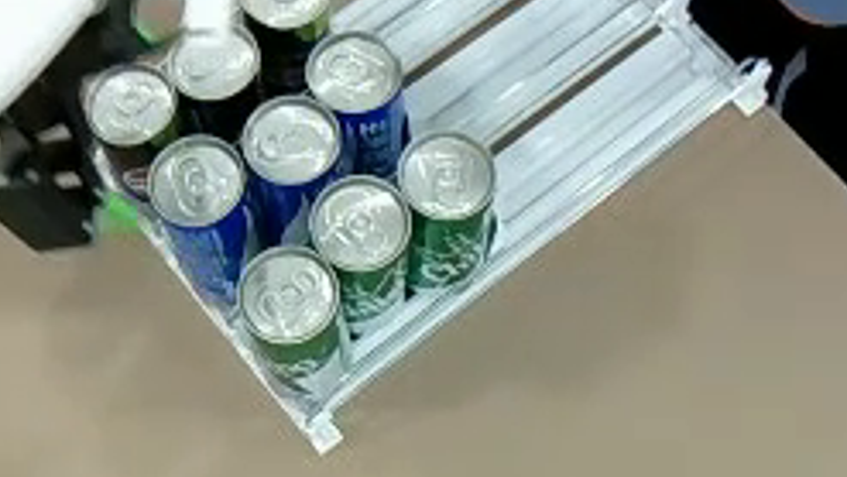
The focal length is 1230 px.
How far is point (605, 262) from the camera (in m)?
0.77
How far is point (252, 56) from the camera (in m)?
0.68
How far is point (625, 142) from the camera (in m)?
0.79
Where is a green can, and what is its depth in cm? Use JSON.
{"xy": [361, 221], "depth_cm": 62.9}
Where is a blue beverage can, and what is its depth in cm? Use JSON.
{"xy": [293, 145], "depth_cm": 64.1}
